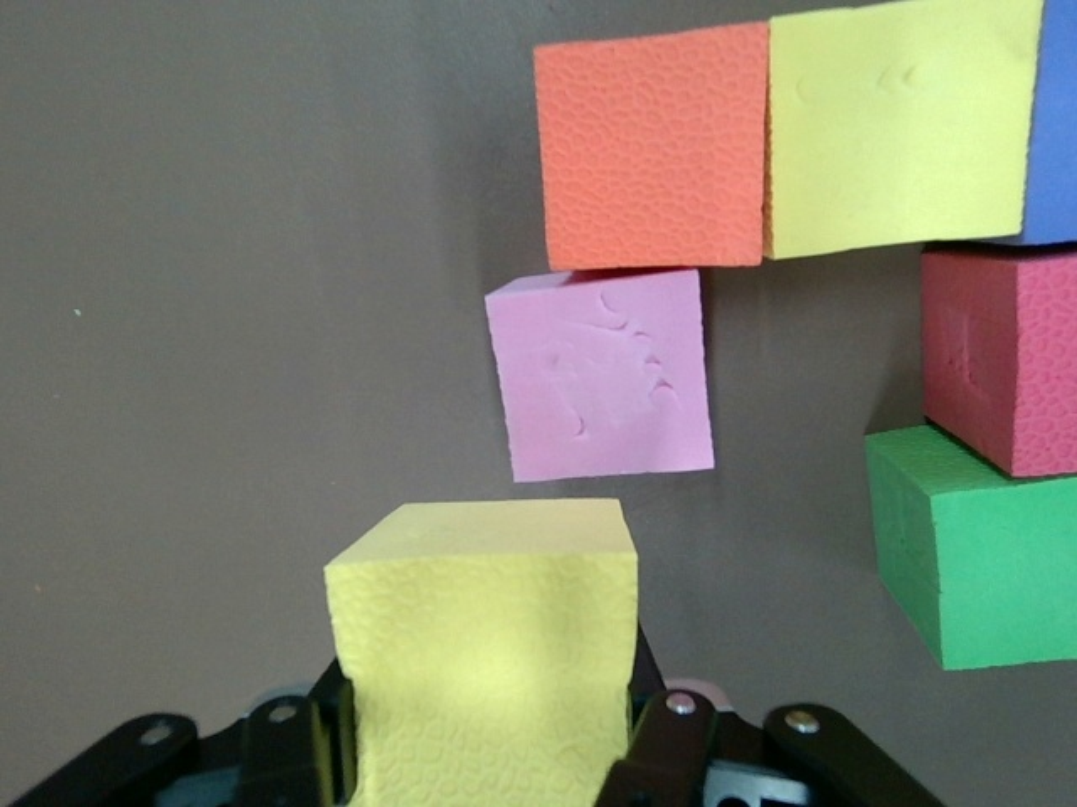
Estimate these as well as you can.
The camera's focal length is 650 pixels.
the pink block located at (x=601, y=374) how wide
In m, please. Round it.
0.06 m
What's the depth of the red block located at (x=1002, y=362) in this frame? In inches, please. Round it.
7 in
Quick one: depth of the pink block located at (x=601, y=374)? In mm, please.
196 mm
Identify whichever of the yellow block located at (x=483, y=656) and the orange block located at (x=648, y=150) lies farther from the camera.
the orange block
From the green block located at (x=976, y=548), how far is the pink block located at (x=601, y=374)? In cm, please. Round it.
12 cm
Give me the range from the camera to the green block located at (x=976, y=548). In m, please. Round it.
0.19 m
